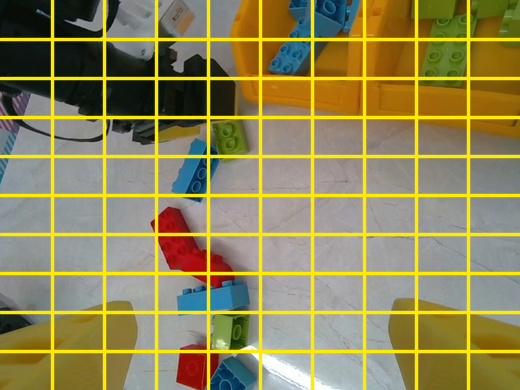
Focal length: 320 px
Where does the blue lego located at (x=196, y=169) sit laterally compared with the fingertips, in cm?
Probably 6.6 centimetres to the left.
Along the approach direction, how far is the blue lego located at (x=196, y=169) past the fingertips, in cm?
24.5 centimetres forward.
